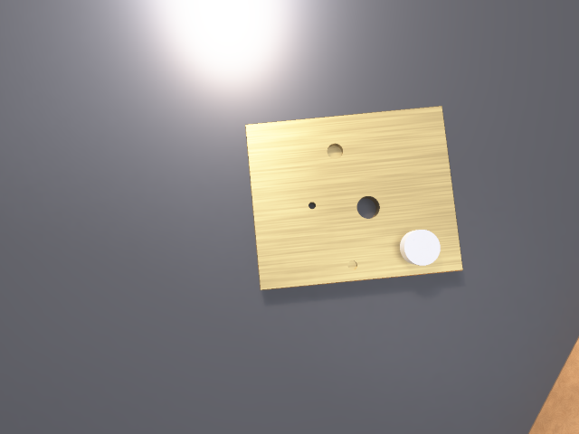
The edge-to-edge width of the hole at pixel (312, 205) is 0.5cm.
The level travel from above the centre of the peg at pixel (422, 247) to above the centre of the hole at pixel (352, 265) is 4.4cm.
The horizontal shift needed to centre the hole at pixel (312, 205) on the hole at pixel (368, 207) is 3.8cm.
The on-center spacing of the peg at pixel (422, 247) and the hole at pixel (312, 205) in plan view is 7.5cm.
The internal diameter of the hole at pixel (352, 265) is 0.6cm.
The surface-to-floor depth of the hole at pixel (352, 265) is 0.4cm.
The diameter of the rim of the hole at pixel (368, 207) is 1.5cm.
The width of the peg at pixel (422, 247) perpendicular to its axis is 2.3cm.
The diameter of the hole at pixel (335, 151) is 1.1cm.
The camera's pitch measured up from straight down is 5 degrees.
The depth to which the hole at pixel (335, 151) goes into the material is 0.6cm.
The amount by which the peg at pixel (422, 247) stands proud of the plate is 1.2cm.
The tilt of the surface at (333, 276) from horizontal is 0 degrees.
